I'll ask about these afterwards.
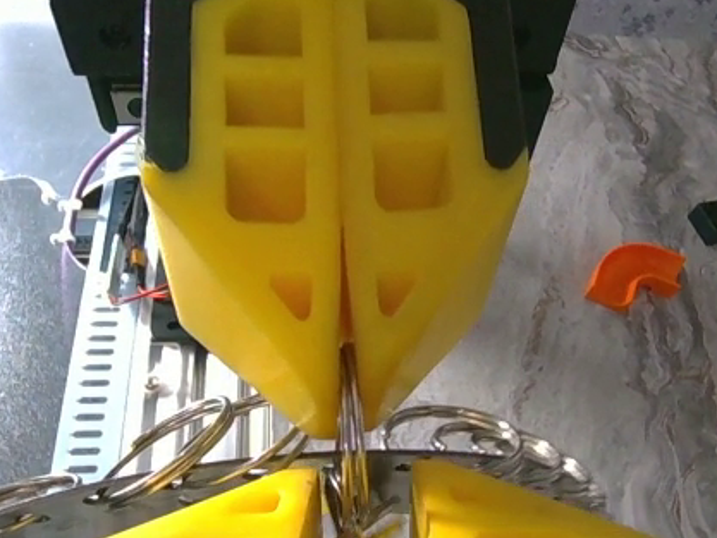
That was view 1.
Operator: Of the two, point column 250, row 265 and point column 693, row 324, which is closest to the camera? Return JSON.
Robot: {"result": "point column 250, row 265"}
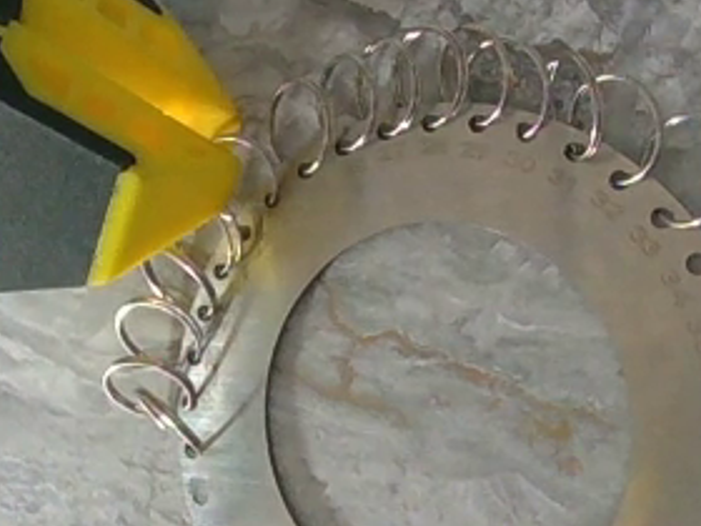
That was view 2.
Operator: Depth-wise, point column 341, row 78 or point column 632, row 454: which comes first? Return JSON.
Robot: {"result": "point column 632, row 454"}
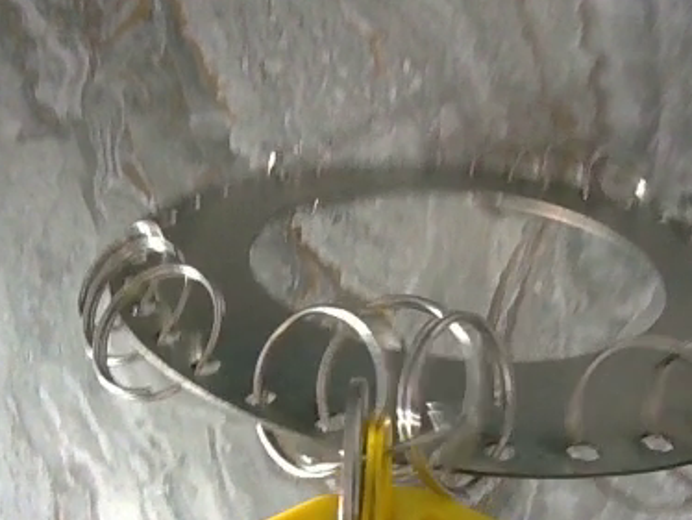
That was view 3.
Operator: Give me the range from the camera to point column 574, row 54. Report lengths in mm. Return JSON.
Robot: {"result_mm": 215}
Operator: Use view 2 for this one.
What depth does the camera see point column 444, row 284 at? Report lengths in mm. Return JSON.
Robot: {"result_mm": 220}
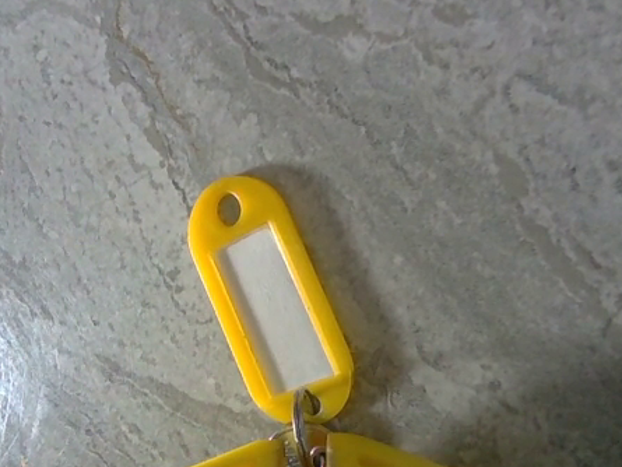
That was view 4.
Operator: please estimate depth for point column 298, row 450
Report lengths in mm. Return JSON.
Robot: {"result_mm": 97}
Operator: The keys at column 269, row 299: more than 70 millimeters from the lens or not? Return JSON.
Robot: {"result": true}
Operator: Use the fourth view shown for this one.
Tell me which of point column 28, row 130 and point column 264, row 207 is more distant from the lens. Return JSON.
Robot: {"result": "point column 28, row 130"}
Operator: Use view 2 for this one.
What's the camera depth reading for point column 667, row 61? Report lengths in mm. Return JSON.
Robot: {"result_mm": 200}
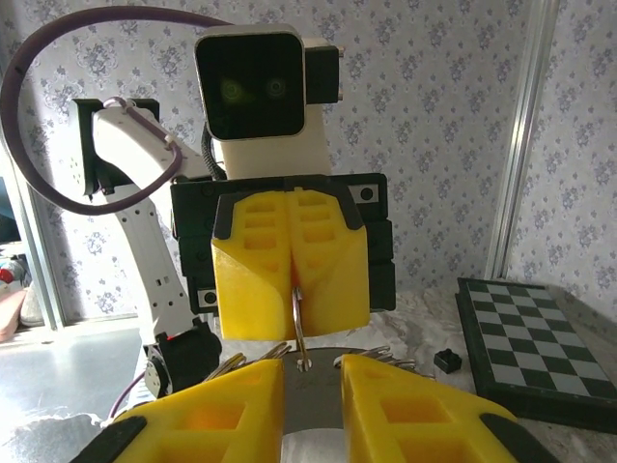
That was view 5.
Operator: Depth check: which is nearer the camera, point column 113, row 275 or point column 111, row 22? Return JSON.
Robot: {"result": "point column 111, row 22"}
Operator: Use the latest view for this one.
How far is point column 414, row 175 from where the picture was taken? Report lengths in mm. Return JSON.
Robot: {"result_mm": 850}
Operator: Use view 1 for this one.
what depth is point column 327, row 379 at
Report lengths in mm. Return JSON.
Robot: {"result_mm": 81}
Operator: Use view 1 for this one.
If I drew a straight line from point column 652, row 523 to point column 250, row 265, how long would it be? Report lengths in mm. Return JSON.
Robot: {"result_mm": 432}
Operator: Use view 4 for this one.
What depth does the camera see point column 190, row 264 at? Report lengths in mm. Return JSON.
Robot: {"result_mm": 109}
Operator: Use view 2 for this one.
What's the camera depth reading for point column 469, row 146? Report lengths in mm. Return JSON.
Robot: {"result_mm": 218}
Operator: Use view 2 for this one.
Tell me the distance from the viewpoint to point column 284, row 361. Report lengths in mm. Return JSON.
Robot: {"result_mm": 239}
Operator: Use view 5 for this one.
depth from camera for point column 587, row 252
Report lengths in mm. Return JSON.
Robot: {"result_mm": 757}
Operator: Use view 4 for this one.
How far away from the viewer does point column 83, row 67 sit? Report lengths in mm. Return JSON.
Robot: {"result_mm": 117}
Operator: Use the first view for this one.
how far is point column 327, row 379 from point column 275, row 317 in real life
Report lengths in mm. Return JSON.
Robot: {"result_mm": 10}
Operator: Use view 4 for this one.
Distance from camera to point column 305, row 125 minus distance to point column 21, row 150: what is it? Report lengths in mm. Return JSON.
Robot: {"result_mm": -27}
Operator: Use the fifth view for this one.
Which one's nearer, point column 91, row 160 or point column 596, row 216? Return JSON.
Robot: {"result": "point column 91, row 160"}
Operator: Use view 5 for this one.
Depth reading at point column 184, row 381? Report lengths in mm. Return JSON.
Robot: {"result_mm": 456}
